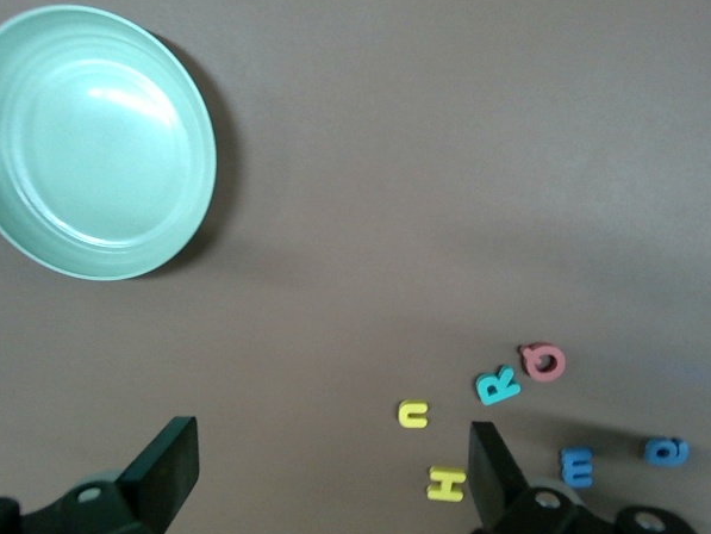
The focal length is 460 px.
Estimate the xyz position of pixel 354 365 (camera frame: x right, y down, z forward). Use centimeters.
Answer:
(-0.1, 8.6, 40.2)

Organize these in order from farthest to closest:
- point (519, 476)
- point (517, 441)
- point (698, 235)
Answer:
point (517, 441), point (698, 235), point (519, 476)

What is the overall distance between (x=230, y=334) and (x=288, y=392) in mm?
73

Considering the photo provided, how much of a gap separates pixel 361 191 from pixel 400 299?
0.312ft

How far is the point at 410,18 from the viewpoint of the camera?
0.33 metres

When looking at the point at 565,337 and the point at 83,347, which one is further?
the point at 83,347

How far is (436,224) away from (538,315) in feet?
0.38

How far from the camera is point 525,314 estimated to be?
0.38 metres

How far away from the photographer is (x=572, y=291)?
1.227 feet

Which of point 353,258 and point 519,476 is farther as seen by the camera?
point 353,258

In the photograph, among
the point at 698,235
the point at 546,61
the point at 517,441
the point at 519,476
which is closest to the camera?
the point at 519,476

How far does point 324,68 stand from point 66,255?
0.26 metres

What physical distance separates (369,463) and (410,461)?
3.7 cm

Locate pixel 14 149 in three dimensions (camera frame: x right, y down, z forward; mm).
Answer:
(-271, -93, 370)

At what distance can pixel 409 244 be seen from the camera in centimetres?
37.4

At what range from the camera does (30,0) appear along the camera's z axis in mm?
349

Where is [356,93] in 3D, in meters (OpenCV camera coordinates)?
(0.001, -0.131, 0.348)

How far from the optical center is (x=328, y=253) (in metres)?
0.38

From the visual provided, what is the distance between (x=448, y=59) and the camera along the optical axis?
338mm

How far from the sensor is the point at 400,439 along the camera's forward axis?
0.42 meters

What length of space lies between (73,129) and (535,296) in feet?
1.29

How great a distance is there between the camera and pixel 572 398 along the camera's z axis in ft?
1.30

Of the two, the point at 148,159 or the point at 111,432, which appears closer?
the point at 148,159
